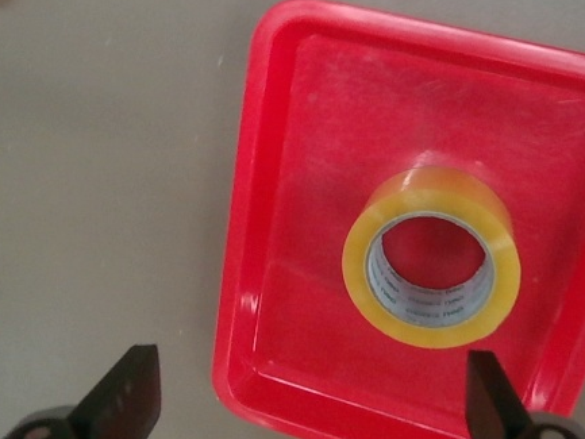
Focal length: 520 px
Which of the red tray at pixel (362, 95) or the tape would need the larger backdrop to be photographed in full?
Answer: The red tray.
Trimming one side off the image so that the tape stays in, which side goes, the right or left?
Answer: Left.
